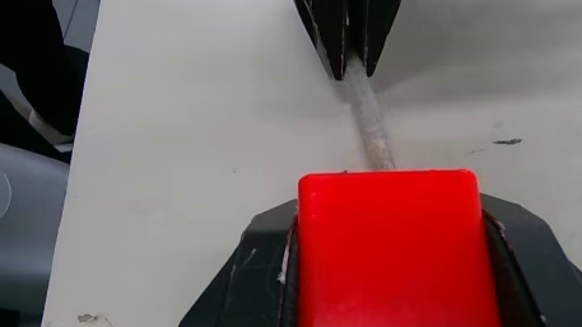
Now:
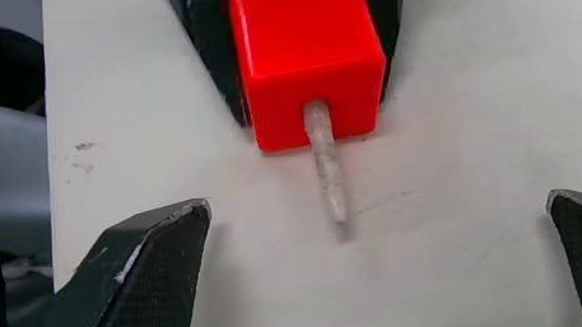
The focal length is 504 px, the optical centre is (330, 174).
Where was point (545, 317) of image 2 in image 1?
out of view
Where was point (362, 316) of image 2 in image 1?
out of view
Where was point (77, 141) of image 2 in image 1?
[80, 311]
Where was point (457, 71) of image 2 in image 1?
hidden
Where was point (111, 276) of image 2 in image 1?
on the gripper
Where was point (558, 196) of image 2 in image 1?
on the gripper
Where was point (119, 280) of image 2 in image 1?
on the gripper
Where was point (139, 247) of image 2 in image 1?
on the gripper
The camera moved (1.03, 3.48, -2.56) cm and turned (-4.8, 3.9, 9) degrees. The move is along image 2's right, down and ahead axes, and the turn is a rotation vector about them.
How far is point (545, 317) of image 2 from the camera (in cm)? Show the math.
In image 1: out of view, so can't triangulate
Estimated depth ≈ 9.7 cm
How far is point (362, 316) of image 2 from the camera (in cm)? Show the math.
In image 1: out of view, so can't triangulate
Estimated depth ≈ 10.0 cm
